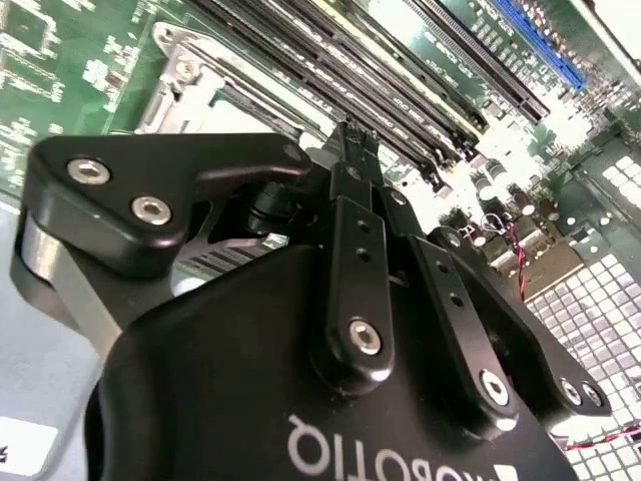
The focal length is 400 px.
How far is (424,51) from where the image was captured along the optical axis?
0.530 feet

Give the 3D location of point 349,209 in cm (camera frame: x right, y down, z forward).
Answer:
(0.8, -0.8, 10.3)

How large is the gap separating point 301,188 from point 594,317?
15.4 cm

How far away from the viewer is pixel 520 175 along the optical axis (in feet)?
0.663

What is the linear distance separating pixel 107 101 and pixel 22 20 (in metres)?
0.039

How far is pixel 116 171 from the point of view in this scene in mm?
78

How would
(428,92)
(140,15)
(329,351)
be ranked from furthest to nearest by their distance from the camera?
1. (428,92)
2. (140,15)
3. (329,351)

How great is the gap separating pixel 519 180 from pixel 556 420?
145 millimetres

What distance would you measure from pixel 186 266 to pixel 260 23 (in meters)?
0.142

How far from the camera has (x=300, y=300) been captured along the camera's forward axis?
8.0 centimetres

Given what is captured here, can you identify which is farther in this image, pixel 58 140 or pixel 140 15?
pixel 140 15

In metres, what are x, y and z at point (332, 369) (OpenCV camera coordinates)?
(0.002, 0.022, 0.066)

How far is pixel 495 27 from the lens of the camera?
0.512 ft

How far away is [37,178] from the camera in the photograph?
0.228 feet

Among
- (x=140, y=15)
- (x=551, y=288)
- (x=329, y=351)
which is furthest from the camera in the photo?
(x=551, y=288)

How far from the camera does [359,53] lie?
0.526 feet

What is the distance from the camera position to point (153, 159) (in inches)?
3.40

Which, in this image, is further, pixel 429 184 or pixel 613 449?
pixel 429 184

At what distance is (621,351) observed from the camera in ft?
0.542

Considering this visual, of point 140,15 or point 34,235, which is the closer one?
point 34,235

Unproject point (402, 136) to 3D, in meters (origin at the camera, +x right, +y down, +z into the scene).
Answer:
(0.039, -0.048, 0.185)

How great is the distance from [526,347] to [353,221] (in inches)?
2.15

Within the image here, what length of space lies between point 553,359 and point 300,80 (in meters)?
0.136
